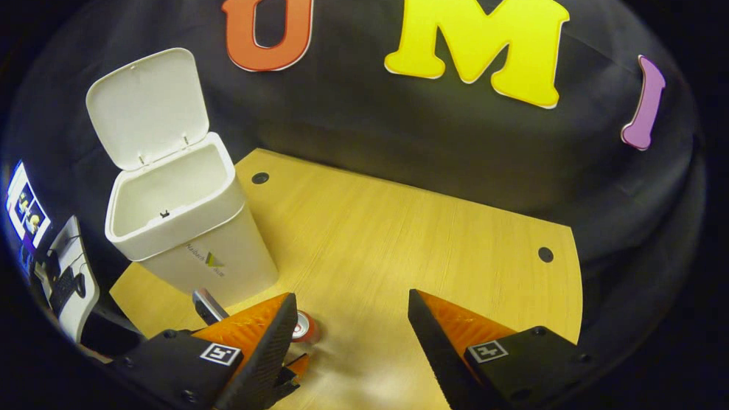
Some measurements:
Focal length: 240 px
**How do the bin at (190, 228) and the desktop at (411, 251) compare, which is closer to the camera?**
The bin.

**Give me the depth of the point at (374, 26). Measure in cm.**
34.4 cm or so.

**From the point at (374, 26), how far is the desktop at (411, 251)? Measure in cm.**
Somewhere around 54.7 cm.

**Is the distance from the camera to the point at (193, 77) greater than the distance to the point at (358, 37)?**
No.

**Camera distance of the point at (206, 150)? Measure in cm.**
The point at (206, 150) sits about 31.6 cm away.

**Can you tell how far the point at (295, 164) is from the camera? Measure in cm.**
Roughly 73.1 cm.

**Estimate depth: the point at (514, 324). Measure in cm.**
Depth: 36.2 cm.

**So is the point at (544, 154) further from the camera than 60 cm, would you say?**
No.

